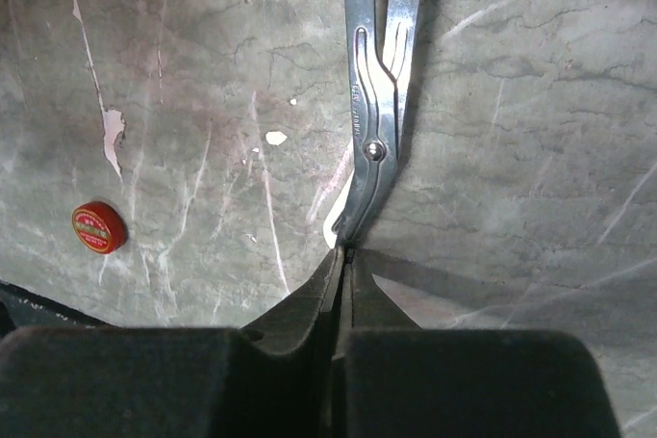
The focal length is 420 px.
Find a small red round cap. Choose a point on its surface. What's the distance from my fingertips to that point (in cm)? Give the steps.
Where the fingertips would meet: at (346, 257), depth ≈ 14.9 cm
Small red round cap: at (99, 227), depth ≈ 19.5 cm
Forward = object depth - fingertip depth = 19.5 - 14.9 = 4.6 cm
Right of the fingertips ≈ -11.8 cm
Down from the fingertips ≈ -0.8 cm
Total distance = sqrt(forward^2 + right^2 + down^2) = sqrt(4.6^2 + (-11.8)^2 + (-0.8)^2) = 12.7 cm
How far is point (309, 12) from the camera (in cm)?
12.2
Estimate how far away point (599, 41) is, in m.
0.098
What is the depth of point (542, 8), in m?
0.099
